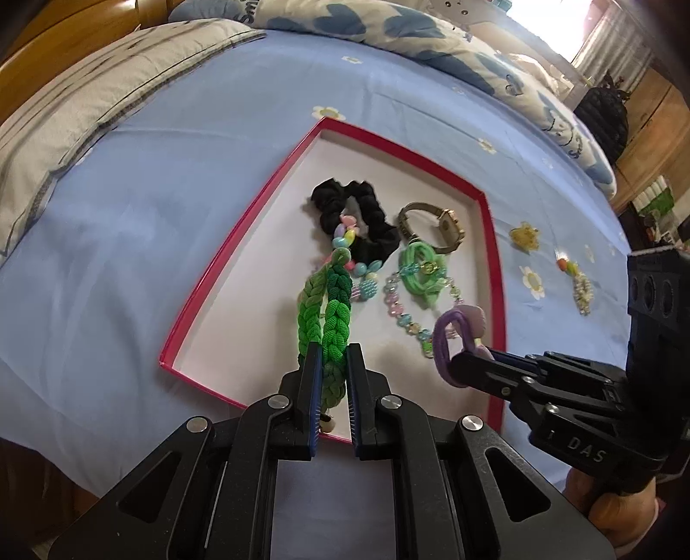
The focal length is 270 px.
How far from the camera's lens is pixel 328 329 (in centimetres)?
12.3

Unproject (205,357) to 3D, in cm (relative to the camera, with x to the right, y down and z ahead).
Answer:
(-7.6, 4.4, 14.1)

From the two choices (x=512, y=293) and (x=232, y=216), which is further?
(x=512, y=293)

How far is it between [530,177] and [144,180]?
63.2cm

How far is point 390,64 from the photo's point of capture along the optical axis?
493 millimetres

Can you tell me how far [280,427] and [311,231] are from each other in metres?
0.157

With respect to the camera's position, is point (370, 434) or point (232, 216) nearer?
point (370, 434)

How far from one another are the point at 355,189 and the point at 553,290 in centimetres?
29.7

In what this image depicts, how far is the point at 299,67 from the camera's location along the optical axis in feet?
1.196

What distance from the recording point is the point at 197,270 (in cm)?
16.8

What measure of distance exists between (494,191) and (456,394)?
307 mm

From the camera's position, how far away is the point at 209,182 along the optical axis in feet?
0.676

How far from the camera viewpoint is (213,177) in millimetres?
210

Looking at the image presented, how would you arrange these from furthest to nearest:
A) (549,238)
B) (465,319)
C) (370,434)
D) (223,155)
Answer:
(549,238)
(223,155)
(465,319)
(370,434)

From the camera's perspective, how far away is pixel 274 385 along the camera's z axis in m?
0.146

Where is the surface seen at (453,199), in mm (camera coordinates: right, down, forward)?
(145, -102, 286)

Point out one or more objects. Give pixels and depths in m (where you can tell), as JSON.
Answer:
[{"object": "green braided band", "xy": [329, 318]}, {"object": "blue bedsheet", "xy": [172, 181], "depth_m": 0.198}]

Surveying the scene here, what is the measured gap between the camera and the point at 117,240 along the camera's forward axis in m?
0.158
